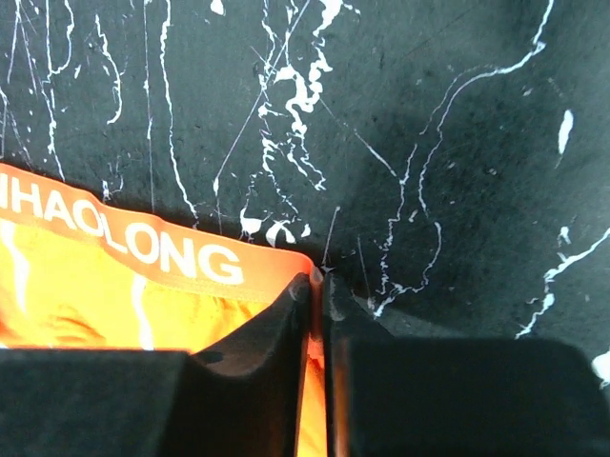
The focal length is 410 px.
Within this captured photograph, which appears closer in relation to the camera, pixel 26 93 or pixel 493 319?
pixel 493 319

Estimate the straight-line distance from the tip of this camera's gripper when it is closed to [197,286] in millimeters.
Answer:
57

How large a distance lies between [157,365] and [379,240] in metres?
0.102

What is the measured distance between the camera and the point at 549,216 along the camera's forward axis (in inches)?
4.12

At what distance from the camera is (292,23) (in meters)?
0.115

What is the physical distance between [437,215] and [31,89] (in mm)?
177

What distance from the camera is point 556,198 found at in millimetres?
102

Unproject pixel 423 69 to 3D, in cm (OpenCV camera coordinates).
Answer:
(3.0, -4.1, 10.4)

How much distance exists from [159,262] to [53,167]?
0.075m

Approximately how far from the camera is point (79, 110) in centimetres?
17.7

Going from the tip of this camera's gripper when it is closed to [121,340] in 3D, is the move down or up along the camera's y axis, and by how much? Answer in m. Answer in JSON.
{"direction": "down", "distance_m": 0.042}

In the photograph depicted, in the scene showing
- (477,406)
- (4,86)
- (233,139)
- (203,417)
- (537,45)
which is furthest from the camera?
(4,86)

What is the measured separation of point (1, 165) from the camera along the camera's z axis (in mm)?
218

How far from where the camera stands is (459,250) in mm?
122

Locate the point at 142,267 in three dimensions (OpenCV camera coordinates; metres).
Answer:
(-0.072, 0.017, 0.191)

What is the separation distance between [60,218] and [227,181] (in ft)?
0.359

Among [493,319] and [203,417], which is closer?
[203,417]

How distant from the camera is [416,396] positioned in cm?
3.5

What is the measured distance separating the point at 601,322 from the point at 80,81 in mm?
200

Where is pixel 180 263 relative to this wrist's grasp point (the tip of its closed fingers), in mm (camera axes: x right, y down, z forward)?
(-56, -4, 29)

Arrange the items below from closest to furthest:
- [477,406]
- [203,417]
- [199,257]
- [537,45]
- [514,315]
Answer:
1. [477,406]
2. [203,417]
3. [537,45]
4. [514,315]
5. [199,257]

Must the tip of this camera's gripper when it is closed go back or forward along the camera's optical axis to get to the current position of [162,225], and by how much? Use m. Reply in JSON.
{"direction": "forward", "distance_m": 0.030}

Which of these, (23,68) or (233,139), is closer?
(233,139)

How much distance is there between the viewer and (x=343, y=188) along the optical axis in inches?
5.22

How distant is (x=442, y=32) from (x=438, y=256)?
0.210ft

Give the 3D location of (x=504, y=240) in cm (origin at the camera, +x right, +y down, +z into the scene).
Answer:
(5.7, 0.3, 11.4)

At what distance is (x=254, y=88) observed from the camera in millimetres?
131
